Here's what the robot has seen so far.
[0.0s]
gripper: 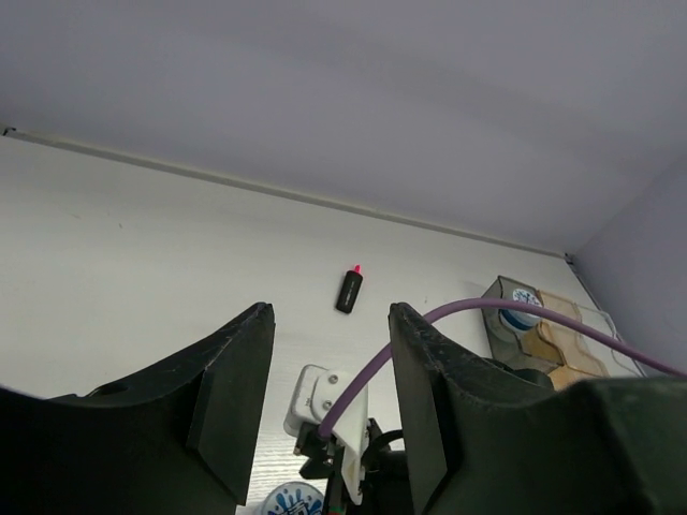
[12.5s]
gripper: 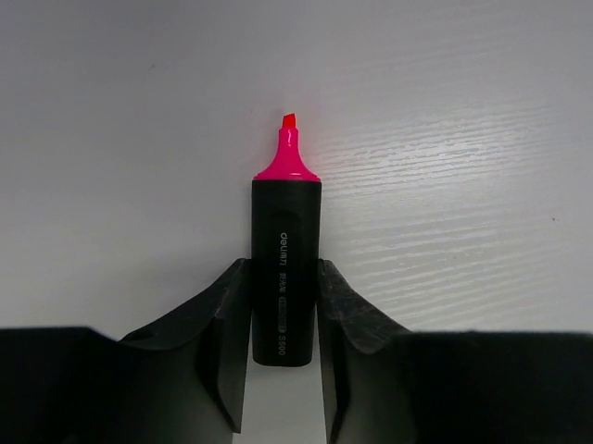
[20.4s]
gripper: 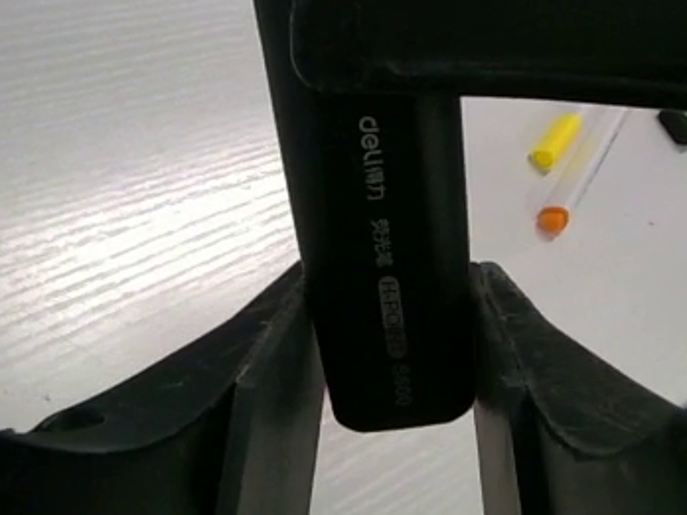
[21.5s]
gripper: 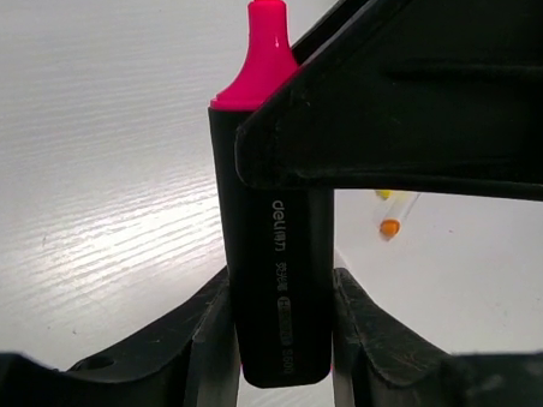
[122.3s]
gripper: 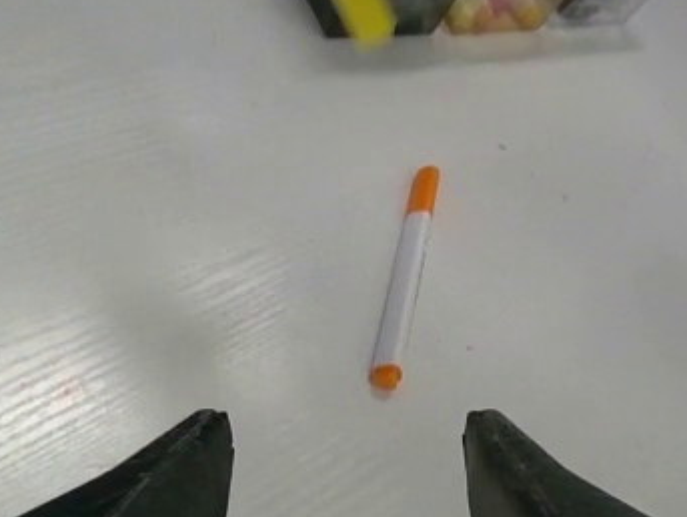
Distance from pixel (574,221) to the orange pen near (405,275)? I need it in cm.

12.6 cm

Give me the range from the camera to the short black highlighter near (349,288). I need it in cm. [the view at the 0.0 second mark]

61.7 cm

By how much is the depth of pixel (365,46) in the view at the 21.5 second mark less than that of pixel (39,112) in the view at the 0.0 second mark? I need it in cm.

51.7 cm

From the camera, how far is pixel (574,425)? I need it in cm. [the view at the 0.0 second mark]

3.6 cm

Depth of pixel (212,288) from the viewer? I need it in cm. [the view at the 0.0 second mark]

54.0 cm

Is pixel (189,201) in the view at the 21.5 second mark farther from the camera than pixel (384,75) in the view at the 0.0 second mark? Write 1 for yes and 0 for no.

0

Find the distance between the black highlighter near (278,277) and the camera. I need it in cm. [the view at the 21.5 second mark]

10.8 cm

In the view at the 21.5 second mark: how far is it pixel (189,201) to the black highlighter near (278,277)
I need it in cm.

17.9 cm

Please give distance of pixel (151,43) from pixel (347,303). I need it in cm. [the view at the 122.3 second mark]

15.5 cm

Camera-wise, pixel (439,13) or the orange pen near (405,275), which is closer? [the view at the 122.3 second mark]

the orange pen near (405,275)

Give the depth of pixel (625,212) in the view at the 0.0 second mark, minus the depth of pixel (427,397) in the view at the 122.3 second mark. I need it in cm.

59.6 cm

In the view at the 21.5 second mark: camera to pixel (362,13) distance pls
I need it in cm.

8.4 cm

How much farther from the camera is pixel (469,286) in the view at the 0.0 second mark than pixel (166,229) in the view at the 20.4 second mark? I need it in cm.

49.1 cm

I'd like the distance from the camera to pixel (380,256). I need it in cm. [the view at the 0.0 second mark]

72.3 cm

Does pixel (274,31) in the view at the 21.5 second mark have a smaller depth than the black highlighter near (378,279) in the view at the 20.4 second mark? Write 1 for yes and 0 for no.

1

